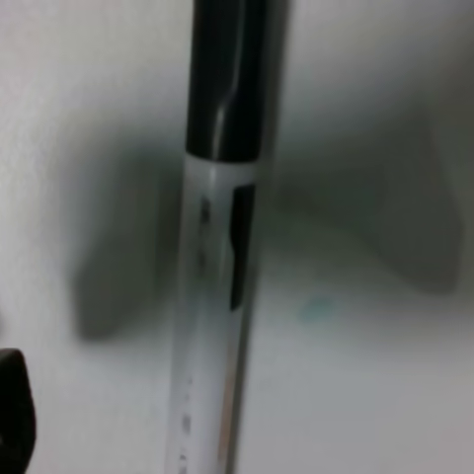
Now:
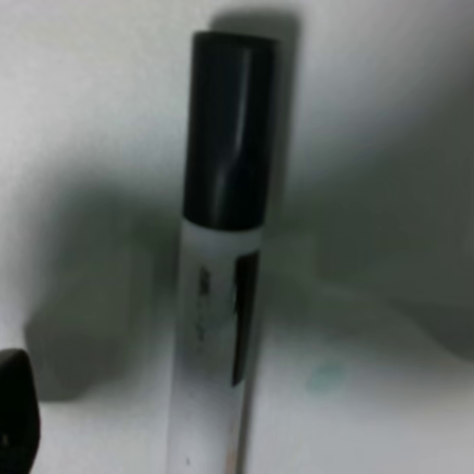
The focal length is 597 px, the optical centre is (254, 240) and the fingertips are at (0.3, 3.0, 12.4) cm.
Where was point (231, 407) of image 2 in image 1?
[230, 330]
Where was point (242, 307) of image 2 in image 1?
[239, 236]
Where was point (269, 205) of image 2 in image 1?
[263, 142]
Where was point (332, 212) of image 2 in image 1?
[321, 154]
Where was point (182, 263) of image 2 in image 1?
[185, 194]
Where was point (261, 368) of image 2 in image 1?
[258, 301]
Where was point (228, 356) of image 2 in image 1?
[227, 282]
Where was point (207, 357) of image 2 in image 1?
[208, 283]
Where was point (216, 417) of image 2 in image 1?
[216, 339]
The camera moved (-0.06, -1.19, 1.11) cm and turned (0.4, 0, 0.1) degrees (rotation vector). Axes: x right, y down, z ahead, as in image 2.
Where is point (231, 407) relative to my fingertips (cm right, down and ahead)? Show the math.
In image 1: (230, 330)
Lens distortion: small
With the camera's turn undone = (230, 330) rotated by (-0.4, 0, -0.1) degrees = (230, 334)
Disparity in y = 334 - 407 = -73 px
Pixels from centre = 334 - 240 = 94 px
Depth = (focal length * move down - pixels from centre * move ahead) / disparity = (597 * (-1.19) - 94 * 1.11) / (-73) = (-710.43 - 104.34) / (-73) = -814.77 / (-73) = 11.2 cm
Right of the camera = (x - centre x) * depth / focal length = (231 - 254) * 11.2 / 597 = -0.4 cm
Down from the camera = (y - centre y) * depth / focal length = (407 - 240) * 11.2 / 597 = 3.1 cm
From the fingertips = (right, down, depth) - fingertips = (-0.4, 3.1, 11.2) - (0.3, 3.0, 12.4) = (-0.7, 0.1, -1.2) cm
Between the fingers? yes
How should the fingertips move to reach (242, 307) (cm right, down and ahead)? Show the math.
In image 1: (239, 236)
Lens distortion: small
With the camera's turn undone = (239, 236) rotated by (-0.4, 0, -0.1) degrees = (239, 240)
Disparity in y = 240 - 307 = -67 px
Pixels from centre = 240 - 240 = 0 px
Depth = (focal length * move down - pixels from centre * move ahead) / disparity = (597 * (-1.19) - 0 * 1.11) / (-67) = (-710.43 - 0) / (-67) = -710.43 / (-67) = 10.6 cm
Right of the camera = (x - centre x) * depth / focal length = (242 - 254) * 10.6 / 597 = -0.2 cm
Down from the camera = (y - centre y) * depth / focal length = (307 - 240) * 10.6 / 597 = 1.2 cm
From the fingertips = (right, down, depth) - fingertips = (-0.2, 1.2, 10.6) - (0.3, 3.0, 12.4) = (-0.5, -1.8, -1.8) cm
Between the fingers? no
